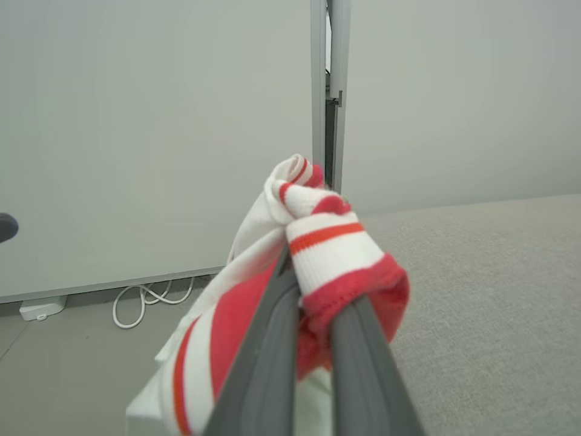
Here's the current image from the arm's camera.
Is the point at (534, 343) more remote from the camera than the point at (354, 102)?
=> No.
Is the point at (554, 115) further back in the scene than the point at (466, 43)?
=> Yes.
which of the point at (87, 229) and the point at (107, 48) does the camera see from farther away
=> The point at (87, 229).
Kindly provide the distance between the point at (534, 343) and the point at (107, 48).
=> 74.2 cm.
